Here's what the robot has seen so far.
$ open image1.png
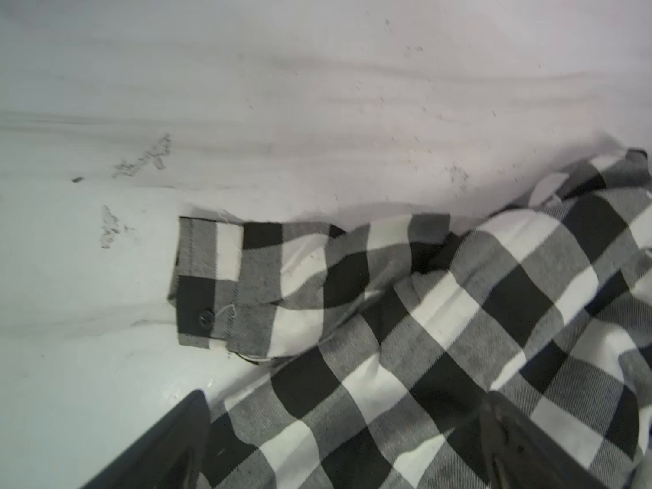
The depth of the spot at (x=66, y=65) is 9.0 inches.
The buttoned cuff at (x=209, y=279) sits 8.7 inches from the camera.
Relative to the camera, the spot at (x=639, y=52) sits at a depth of 10.9 inches.
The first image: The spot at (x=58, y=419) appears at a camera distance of 8.4 inches.
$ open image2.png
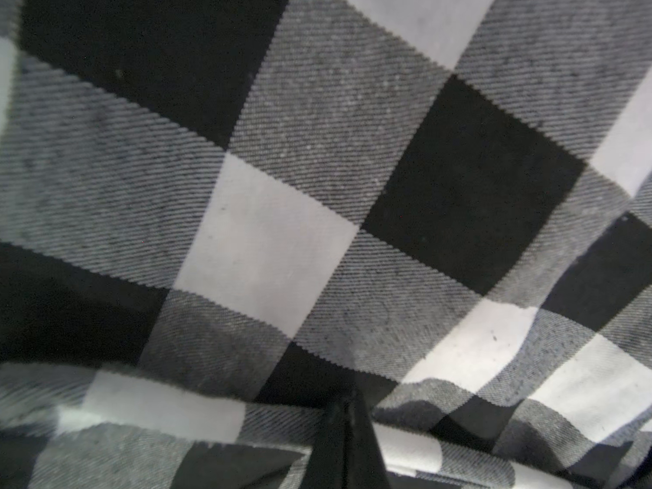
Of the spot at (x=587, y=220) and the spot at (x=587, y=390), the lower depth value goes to the spot at (x=587, y=220).
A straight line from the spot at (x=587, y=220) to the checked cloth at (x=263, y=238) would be 3.5 inches long.
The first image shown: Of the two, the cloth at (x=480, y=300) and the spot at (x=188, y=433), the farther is the cloth at (x=480, y=300).
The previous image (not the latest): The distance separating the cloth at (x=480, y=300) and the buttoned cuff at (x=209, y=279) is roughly 7.7 inches.
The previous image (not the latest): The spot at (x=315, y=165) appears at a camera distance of 9.4 inches.
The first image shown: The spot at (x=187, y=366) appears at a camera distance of 8.8 inches.
